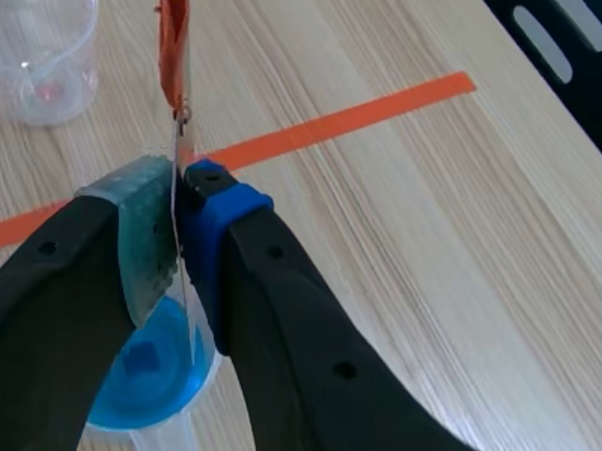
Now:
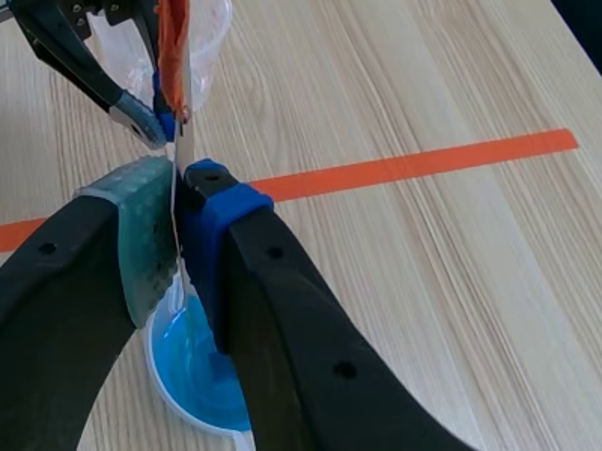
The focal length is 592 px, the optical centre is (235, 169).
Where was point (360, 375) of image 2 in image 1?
on the gripper
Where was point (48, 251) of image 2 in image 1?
on the gripper
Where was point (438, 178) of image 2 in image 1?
[339, 140]
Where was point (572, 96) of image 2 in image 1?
[466, 39]
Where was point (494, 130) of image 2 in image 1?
[391, 83]
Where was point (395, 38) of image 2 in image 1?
[285, 4]
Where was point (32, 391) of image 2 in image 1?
on the gripper
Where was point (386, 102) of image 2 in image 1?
[281, 71]
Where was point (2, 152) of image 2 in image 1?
out of view
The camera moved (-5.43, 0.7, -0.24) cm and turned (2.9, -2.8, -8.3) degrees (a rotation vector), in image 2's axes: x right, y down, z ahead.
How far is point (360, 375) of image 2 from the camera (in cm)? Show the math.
In image 1: it moves with the camera, so can't triangulate
Depth ≈ 6.5 cm
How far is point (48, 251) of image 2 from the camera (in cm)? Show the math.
In image 1: it moves with the camera, so can't triangulate
Depth ≈ 8.9 cm
